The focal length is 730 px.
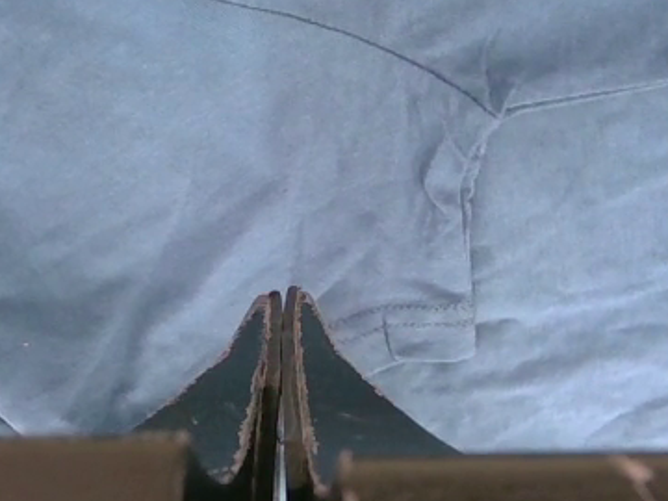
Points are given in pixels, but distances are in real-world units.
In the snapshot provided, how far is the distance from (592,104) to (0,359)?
20.4 cm

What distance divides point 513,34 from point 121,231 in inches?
4.94

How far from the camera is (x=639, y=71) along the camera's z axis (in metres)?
0.197

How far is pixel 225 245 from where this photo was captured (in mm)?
222

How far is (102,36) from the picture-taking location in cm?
18.5

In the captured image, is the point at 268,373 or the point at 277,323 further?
the point at 277,323

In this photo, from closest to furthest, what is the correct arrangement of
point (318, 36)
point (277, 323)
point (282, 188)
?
1. point (277, 323)
2. point (318, 36)
3. point (282, 188)

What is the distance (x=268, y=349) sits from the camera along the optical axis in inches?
4.40

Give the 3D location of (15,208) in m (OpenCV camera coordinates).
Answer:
(-0.096, -0.013, 0.212)

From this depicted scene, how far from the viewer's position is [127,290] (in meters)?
0.230

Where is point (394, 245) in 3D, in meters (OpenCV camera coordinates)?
(0.018, -0.002, 0.225)

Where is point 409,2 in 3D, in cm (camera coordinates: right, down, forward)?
(1.9, -6.3, 18.5)

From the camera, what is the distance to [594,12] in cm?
18.7

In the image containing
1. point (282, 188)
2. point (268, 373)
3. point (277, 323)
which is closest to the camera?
point (268, 373)

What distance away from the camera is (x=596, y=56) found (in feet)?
0.636

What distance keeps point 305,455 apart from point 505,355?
187 millimetres

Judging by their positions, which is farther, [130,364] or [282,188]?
[130,364]

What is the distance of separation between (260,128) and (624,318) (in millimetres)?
135

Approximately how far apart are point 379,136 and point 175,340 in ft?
0.322

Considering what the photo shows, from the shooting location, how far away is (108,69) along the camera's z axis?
190mm

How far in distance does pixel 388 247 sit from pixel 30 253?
11.1 cm

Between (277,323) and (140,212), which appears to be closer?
(277,323)

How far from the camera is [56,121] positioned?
0.198 m
